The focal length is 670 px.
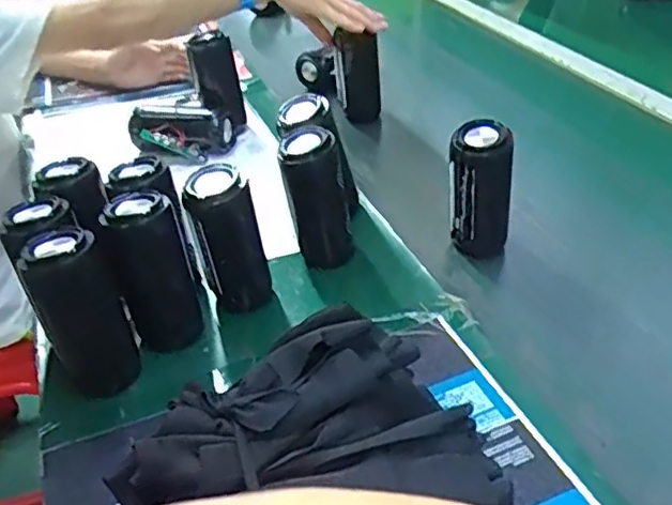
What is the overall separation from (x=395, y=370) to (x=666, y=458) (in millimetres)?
226

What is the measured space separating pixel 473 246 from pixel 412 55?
2.777ft

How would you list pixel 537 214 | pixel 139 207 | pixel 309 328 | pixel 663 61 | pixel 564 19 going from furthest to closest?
pixel 564 19, pixel 663 61, pixel 537 214, pixel 139 207, pixel 309 328

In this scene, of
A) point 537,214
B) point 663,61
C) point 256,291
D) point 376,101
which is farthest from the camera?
point 663,61

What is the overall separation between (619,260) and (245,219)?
15.10 inches

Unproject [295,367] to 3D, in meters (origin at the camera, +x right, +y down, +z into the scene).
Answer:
(-0.028, 0.080, 0.465)

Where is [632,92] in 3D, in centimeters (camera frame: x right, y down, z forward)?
(45.0, -24.2, 101.4)

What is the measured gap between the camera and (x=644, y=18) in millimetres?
1352

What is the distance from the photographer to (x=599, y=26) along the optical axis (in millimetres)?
1659

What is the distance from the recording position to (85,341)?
0.618 meters

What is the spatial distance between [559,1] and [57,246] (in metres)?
1.438

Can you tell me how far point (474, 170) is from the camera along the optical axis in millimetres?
655

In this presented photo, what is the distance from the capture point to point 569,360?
602mm

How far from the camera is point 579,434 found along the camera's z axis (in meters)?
0.535

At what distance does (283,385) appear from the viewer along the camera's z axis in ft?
1.511

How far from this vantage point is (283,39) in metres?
1.317

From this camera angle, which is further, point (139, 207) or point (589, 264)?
point (589, 264)

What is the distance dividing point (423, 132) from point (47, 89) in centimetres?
59.9

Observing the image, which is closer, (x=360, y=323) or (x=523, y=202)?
(x=360, y=323)

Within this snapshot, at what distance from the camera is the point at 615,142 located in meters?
0.915

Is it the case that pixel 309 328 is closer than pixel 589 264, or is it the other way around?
pixel 309 328

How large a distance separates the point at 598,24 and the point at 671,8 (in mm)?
356

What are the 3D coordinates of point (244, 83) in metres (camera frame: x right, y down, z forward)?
(-0.139, -0.256, 1.016)
